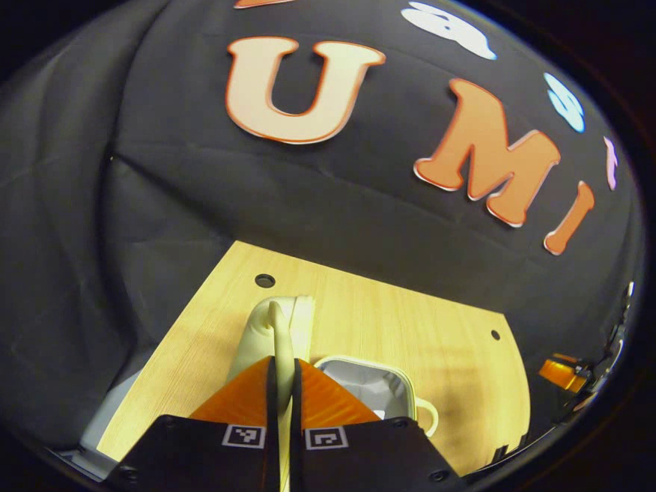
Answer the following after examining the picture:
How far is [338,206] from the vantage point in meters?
0.622

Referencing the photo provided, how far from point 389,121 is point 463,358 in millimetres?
697

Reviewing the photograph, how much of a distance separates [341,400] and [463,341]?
67.3cm

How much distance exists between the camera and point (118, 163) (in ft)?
1.683

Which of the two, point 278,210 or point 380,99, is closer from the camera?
point 380,99

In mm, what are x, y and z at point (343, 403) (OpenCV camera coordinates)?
(11, 81, 88)

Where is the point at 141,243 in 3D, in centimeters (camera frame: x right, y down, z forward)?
(-65.8, -2.3, 66.9)

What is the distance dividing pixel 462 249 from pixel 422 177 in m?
0.252

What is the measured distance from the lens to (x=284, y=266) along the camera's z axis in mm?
744

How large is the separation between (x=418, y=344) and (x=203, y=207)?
2.538 ft

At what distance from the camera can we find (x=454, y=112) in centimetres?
37.9

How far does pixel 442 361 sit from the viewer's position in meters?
0.519

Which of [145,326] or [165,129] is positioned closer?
[165,129]

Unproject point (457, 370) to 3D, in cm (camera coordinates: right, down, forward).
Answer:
(36.6, 35.9, 49.2)

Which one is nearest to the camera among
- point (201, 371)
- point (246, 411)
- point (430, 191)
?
point (246, 411)

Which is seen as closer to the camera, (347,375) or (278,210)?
(347,375)

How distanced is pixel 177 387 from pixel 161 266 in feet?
1.937

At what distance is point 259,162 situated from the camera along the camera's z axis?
55.9 cm

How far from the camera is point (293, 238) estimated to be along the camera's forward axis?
2.326 feet

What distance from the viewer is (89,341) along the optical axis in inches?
19.35

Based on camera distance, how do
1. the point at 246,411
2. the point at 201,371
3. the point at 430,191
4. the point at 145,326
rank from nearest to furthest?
the point at 246,411
the point at 201,371
the point at 430,191
the point at 145,326

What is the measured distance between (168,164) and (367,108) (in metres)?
0.566

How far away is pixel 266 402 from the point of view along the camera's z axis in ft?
0.270
